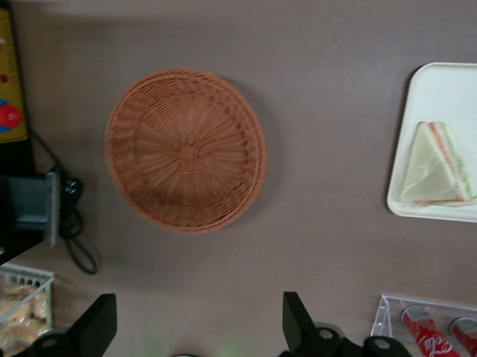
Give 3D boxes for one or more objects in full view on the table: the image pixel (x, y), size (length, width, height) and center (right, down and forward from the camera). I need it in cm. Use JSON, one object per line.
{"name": "round wicker basket", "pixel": [185, 149], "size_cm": [28.3, 28.2, 5.4], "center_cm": [-9.3, -4.6, 53.4]}

